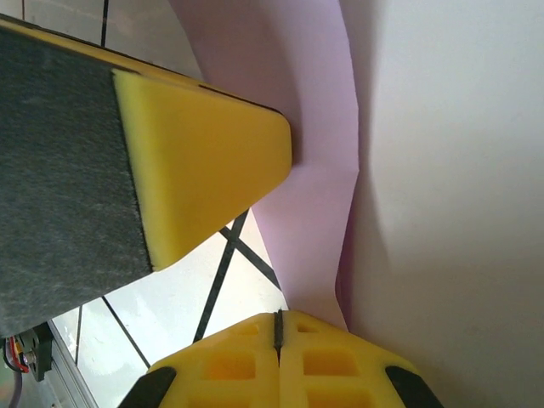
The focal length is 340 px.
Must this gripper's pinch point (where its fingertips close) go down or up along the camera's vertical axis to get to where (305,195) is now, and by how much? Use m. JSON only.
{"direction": "up", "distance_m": 0.037}

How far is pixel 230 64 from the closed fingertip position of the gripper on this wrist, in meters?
0.077

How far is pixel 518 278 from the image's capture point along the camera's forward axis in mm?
60

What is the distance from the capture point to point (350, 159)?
7.7 centimetres

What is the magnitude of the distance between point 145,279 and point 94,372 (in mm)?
126

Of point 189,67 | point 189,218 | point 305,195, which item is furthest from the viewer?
point 189,67

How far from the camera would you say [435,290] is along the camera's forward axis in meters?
0.070

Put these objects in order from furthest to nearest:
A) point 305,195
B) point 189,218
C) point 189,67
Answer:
point 189,67 > point 305,195 > point 189,218

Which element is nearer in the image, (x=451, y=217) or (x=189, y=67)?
(x=451, y=217)

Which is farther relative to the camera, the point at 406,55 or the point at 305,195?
the point at 305,195

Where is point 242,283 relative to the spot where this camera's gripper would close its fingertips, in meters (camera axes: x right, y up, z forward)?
(-0.011, 0.010, 0.016)

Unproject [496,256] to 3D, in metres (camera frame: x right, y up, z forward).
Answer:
(0.042, -0.009, 0.062)

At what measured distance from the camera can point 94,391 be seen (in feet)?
0.767

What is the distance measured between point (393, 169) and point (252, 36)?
0.170 ft

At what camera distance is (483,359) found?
2.60 inches

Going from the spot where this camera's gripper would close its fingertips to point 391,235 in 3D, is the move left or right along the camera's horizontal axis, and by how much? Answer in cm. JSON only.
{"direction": "right", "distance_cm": 2.4}

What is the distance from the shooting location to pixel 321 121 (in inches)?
3.13

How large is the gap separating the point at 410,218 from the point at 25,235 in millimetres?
72

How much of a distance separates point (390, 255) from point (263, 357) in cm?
3.5

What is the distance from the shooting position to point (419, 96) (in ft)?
0.214

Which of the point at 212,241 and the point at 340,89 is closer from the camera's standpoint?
the point at 340,89

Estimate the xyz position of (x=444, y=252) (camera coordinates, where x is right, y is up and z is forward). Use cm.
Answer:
(3.5, -0.9, 6.7)

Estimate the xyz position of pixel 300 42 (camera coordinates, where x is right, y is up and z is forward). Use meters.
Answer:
(0.007, 0.039, 0.079)

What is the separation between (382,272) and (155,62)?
10.4 cm

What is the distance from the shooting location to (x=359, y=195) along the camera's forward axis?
7.7 cm

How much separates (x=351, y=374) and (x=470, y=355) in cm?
2.4

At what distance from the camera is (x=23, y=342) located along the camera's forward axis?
308 mm
